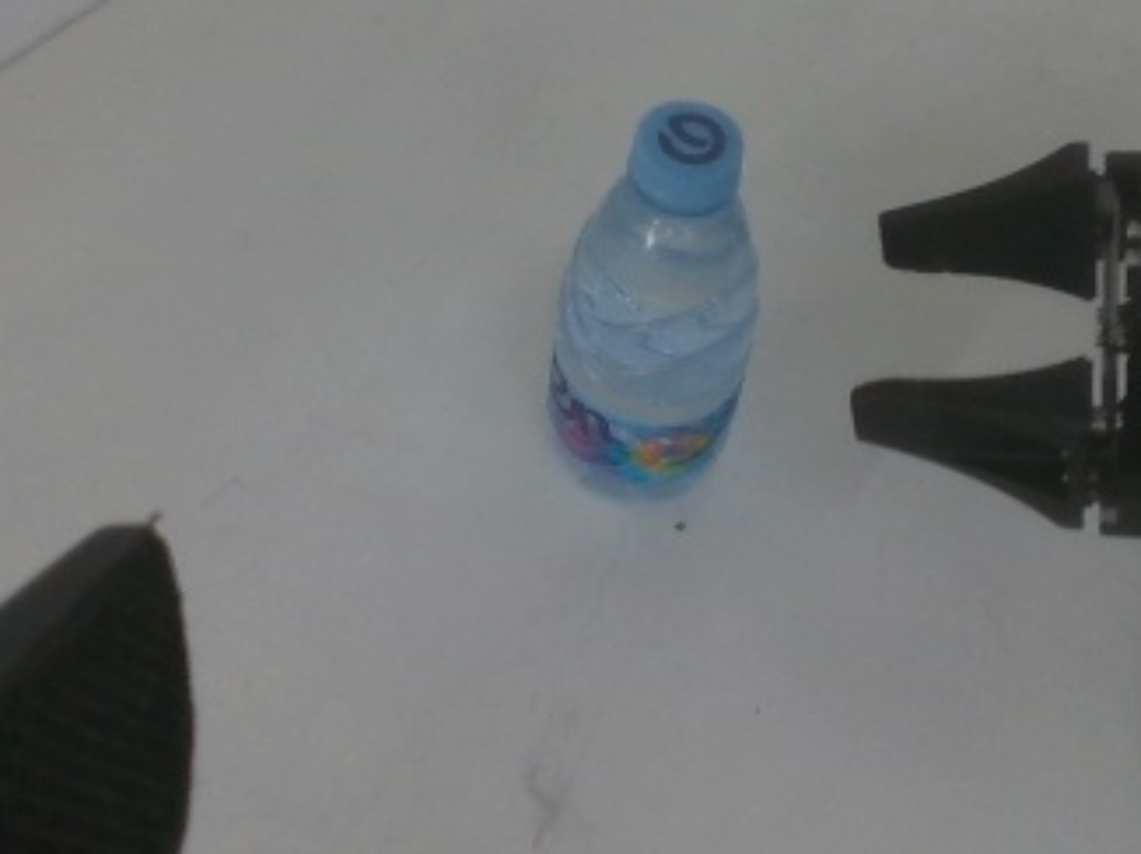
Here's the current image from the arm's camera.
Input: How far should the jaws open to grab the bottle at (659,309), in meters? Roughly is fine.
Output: To grasp the bottle at (659,309), the gripper must open about 0.06 meters.
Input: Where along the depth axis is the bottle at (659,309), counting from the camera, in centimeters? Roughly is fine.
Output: The z-distance from the camera to the bottle at (659,309) is 48 centimeters.
